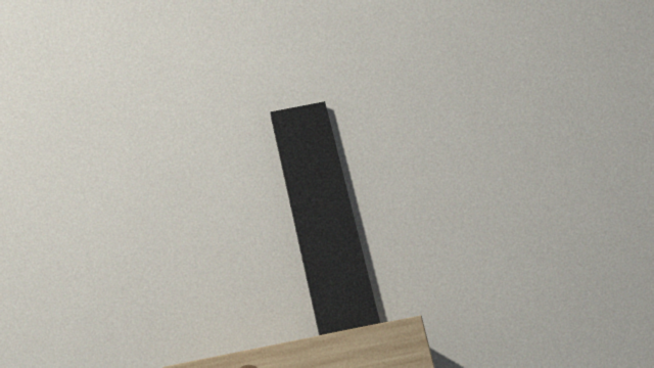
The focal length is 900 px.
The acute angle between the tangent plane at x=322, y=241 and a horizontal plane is 0°.
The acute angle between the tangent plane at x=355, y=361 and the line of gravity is 90°.
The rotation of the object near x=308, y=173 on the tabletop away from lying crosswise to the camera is 78°.
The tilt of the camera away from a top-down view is 23°.
